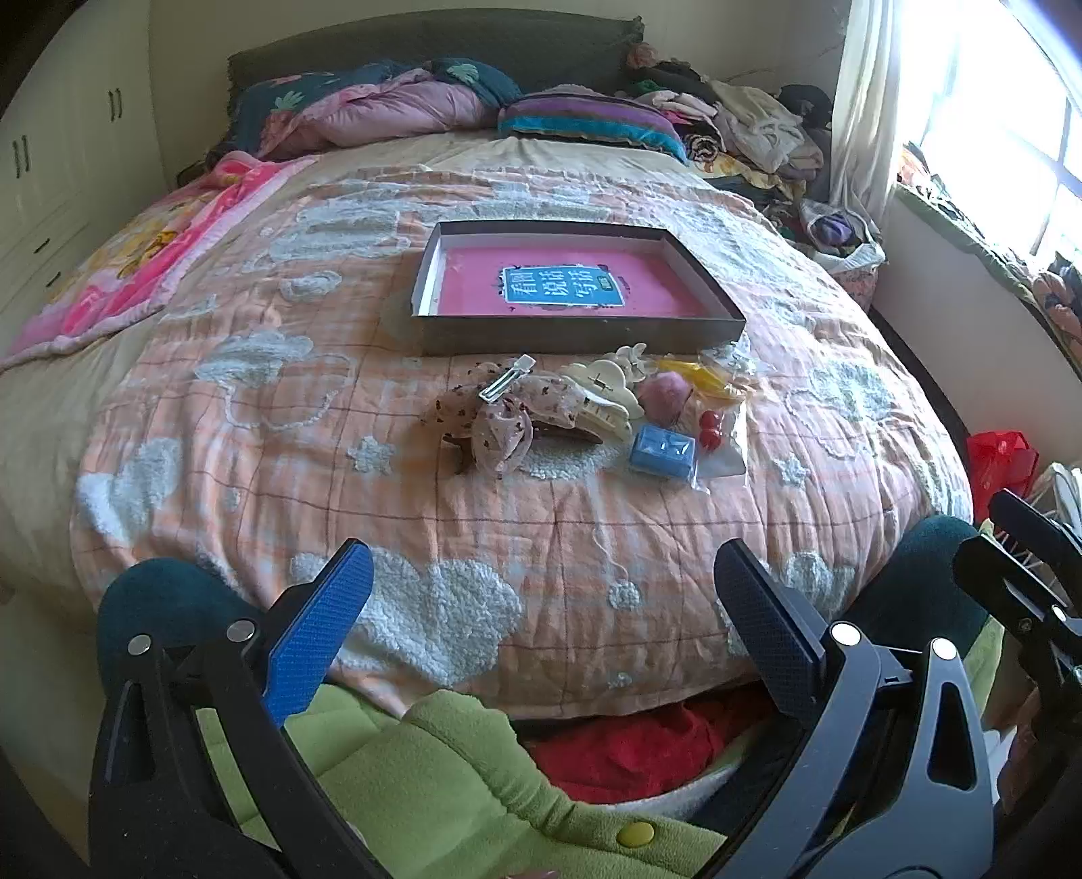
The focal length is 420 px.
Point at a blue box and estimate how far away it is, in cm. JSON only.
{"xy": [663, 453], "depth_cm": 27.6}
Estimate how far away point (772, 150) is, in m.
1.27
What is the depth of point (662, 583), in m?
0.25
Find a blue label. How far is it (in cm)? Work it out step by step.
Pixel: (539, 285)
Endpoints: (502, 284), (618, 286)
Size in pixels = √((618 - 502)² + (286 - 284)²) = 116 px
Physical size ≈ 12.5 cm
Depth = focal length × physical size / size in pixels = 420 × 12.5 / 116 = 45.3 cm
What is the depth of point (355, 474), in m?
0.27
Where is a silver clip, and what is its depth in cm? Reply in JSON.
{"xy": [524, 364], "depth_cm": 27.4}
